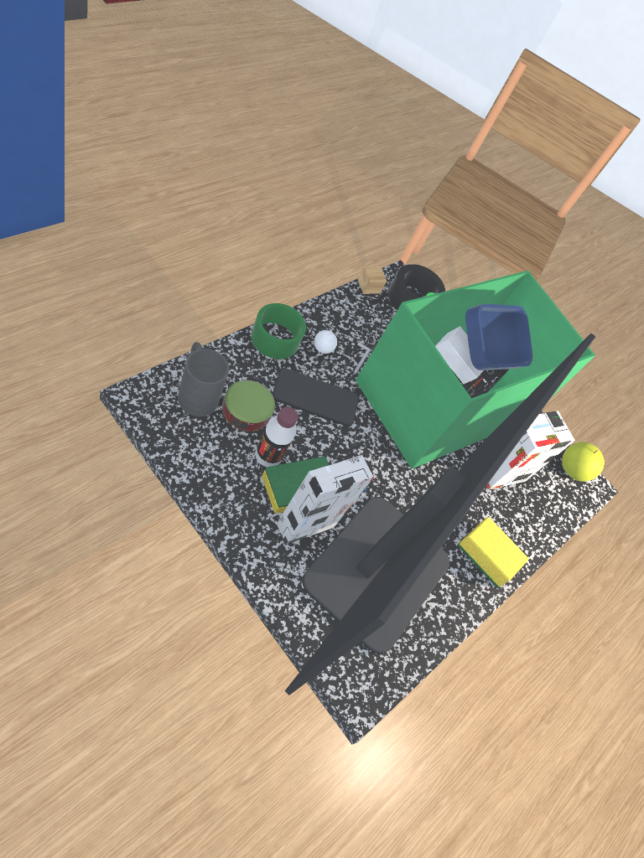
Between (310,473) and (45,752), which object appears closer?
(310,473)

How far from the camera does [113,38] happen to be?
2909 millimetres

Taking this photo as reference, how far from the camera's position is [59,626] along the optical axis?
164.5 cm

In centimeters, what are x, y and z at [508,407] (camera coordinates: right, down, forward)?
(32.3, -3.7, 118.3)

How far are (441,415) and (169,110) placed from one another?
2.257 m

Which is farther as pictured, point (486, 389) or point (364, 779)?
point (364, 779)

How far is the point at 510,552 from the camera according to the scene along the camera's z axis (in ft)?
3.707

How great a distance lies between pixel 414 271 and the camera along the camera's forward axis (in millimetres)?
1421

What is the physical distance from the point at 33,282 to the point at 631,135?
2.785m

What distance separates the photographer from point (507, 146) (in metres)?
3.441

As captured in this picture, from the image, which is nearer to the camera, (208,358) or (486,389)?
(208,358)

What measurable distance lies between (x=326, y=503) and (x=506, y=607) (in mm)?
1291

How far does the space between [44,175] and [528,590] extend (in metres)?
1.959

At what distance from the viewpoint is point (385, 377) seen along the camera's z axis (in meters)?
1.194

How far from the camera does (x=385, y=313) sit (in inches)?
54.77

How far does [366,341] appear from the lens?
1.335m

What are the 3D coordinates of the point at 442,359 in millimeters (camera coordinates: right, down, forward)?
(186, -107, 1058)
